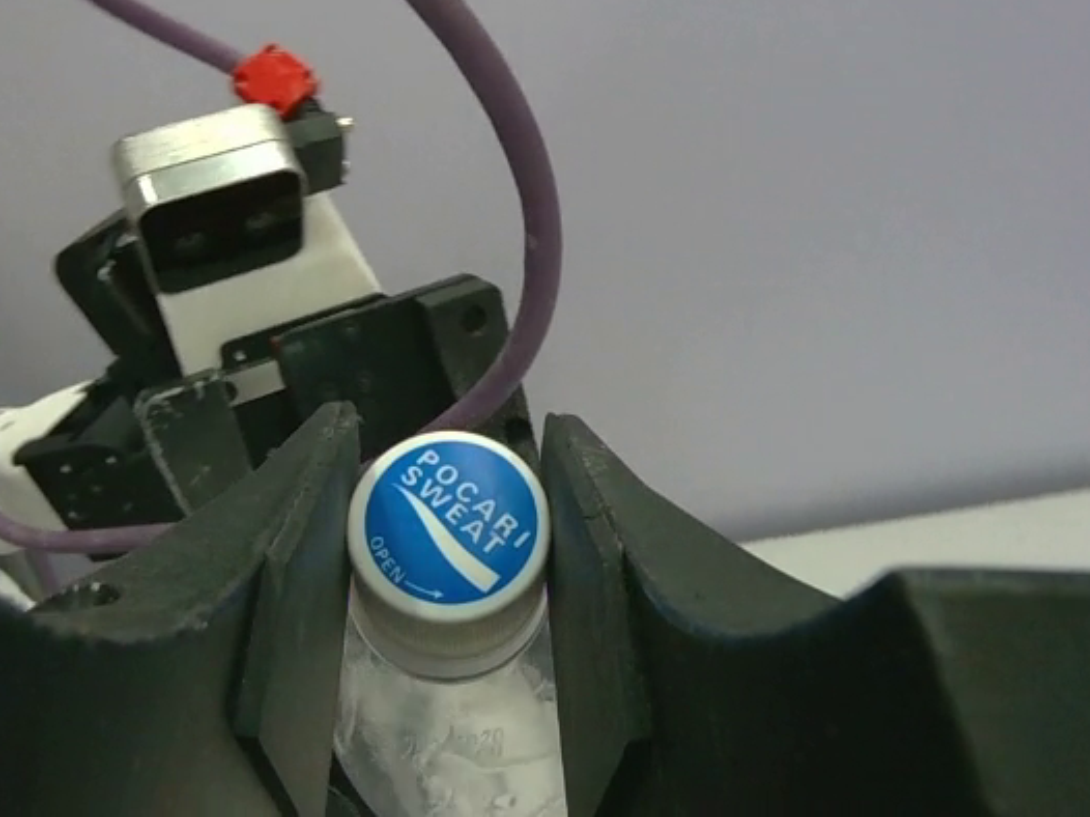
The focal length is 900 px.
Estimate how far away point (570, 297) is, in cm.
68.0
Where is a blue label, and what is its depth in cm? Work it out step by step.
Location: (452, 525)
Edge pixels: (391, 582), (511, 462)
Apparent span = sqrt((511 - 391)^2 + (582 - 462)^2) = 170 px
True span ≈ 2.4 cm
Distance from the camera = focal length * true span / apparent span = 900 * 2.4 / 170 = 12.7 cm
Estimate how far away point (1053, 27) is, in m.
0.605
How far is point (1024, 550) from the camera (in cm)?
74.5
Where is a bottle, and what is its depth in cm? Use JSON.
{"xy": [427, 631], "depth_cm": 12.3}
